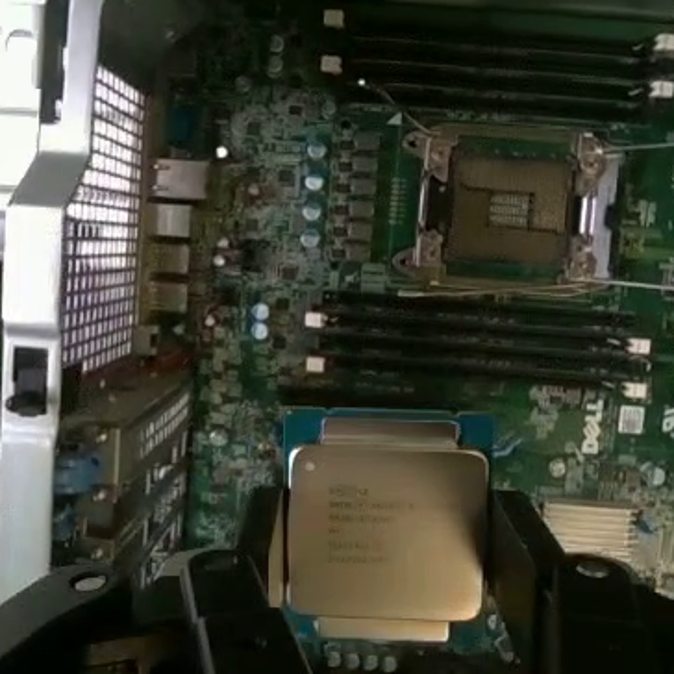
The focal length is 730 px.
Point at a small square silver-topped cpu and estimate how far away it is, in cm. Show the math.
Location: (387, 523)
Endpoints: (383, 617), (390, 448)
Size in pixels = √((390 − 383)² + (617 − 448)²) = 169 px
Real size ≈ 3.2 cm
Depth = focal length × real size ÷ size in pixels = 730 × 3.2 ÷ 169 = 13.8 cm
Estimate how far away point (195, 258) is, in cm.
35.1
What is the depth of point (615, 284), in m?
0.347
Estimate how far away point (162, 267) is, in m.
0.339
